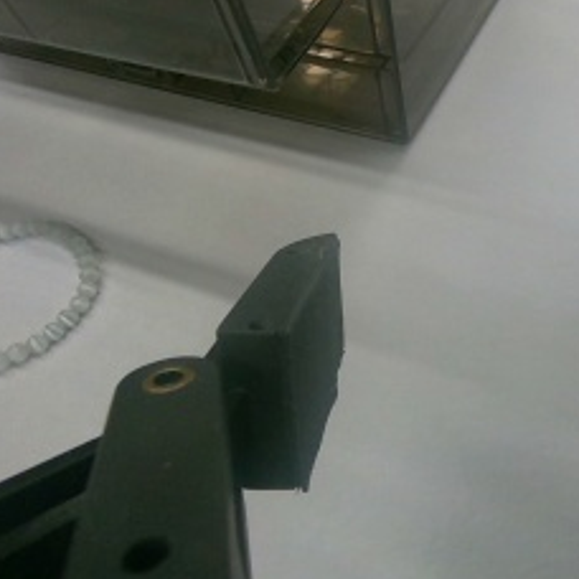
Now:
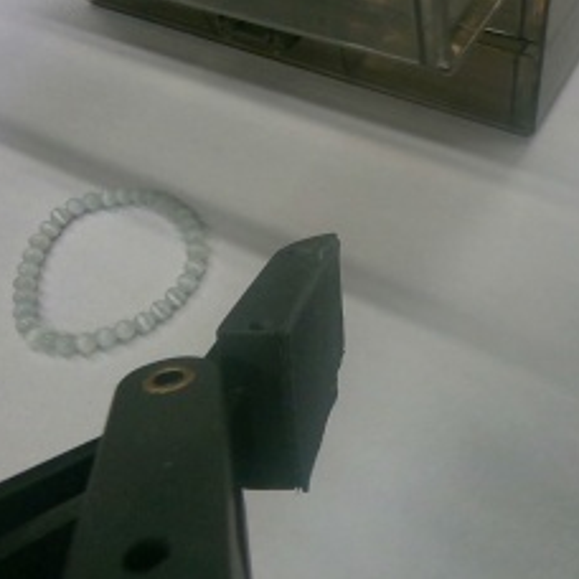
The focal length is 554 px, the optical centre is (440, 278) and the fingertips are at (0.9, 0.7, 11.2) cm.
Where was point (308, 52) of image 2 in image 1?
[197, 82]
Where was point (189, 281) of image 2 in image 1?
[82, 303]
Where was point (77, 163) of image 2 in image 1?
out of view
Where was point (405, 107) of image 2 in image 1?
[292, 127]
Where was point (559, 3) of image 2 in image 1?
[408, 21]
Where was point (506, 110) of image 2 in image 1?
[380, 122]
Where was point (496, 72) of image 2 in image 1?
[364, 87]
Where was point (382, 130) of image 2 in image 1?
[270, 150]
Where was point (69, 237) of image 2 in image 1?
out of view
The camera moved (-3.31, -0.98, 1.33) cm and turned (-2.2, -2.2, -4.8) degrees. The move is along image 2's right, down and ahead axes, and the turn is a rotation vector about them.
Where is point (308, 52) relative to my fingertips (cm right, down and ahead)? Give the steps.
Same point in image 1: (197, 82)
Lens distortion: small
With the camera's turn undone = (197, 82) rotated by (2.2, 2.2, 4.8) degrees = (237, 42)
Disparity in x = 237 - 308 = -71 px
Pixels from centre = 237 - 440 = -203 px
Depth = (focal length * move right - pixels from centre * move ahead) / disparity = (554 * (-3.31) - (-203) * 1.33) / (-71) = (-1833.74 - (-269.99)) / (-71) = -1563.75 / (-71) = 22.0 cm
Right of the camera = (x - centre x) * depth / focal length = (308 - 440) * 22.0 / 554 = -5.2 cm
Down from the camera = (y - centre y) * depth / focal length = (52 - 278) * 22.0 / 554 = -9.0 cm
From the fingertips = (right, down, depth) - fingertips = (-5.2, -9.0, 22.0) - (0.9, 0.7, 11.2) = (-6.1, -9.7, 10.8) cm
Is that point where the fingertips would close? no
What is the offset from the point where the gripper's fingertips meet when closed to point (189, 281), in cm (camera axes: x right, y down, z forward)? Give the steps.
Same point in image 1: (82, 303)
Lens distortion: small
With the camera's turn undone = (82, 303) rotated by (2.2, 2.2, 4.8) degrees = (111, 253)
Disparity in x = 111 - 189 = -78 px
Pixels from centre = 111 - 440 = -329 px
Depth = (focal length * move right - pixels from centre * move ahead) / disparity = (554 * (-3.31) - (-329) * 1.33) / (-78) = (-1833.74 - (-437.57)) / (-78) = -1396.17 / (-78) = 17.9 cm
Right of the camera = (x - centre x) * depth / focal length = (189 - 440) * 17.9 / 554 = -8.1 cm
Down from the camera = (y - centre y) * depth / focal length = (281 - 278) * 17.9 / 554 = 0.1 cm
From the fingertips = (right, down, depth) - fingertips = (-8.1, 0.1, 17.9) - (0.9, 0.7, 11.2) = (-9.0, -0.6, 6.7) cm
Is that point where the fingertips would close? no
